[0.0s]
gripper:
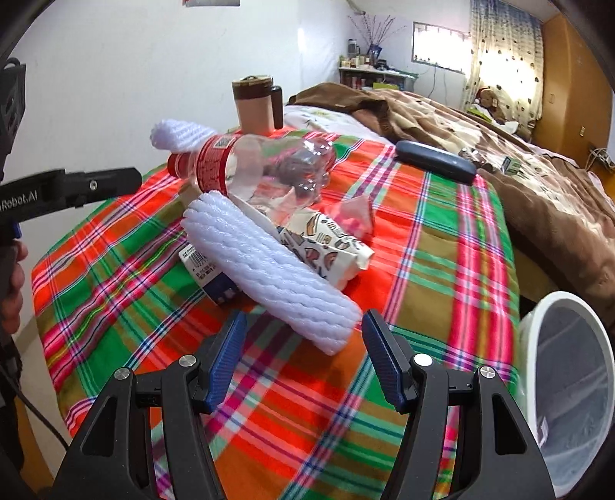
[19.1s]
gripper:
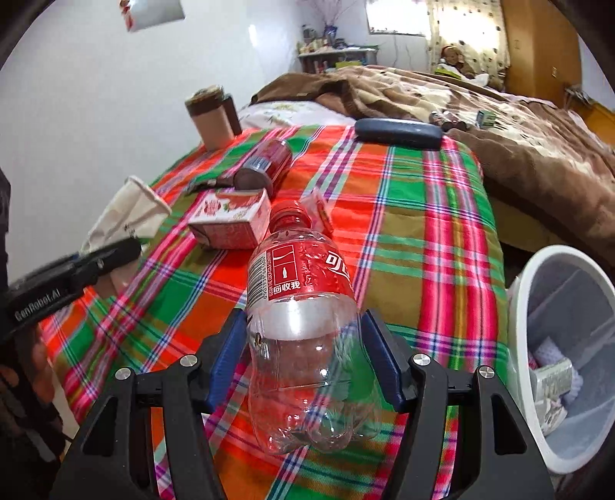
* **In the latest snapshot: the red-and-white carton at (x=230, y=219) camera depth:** 20.4 cm.
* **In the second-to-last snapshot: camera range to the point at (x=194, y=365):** 6.9 cm.
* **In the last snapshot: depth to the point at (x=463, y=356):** 12.0 cm.
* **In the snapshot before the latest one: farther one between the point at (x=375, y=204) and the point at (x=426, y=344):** The point at (x=375, y=204).
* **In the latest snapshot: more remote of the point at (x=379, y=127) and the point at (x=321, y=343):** The point at (x=379, y=127).
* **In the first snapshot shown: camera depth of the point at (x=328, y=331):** 11.9 cm.
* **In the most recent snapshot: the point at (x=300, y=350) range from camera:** 9.1 cm.
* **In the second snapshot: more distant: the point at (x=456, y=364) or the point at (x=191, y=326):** The point at (x=191, y=326).
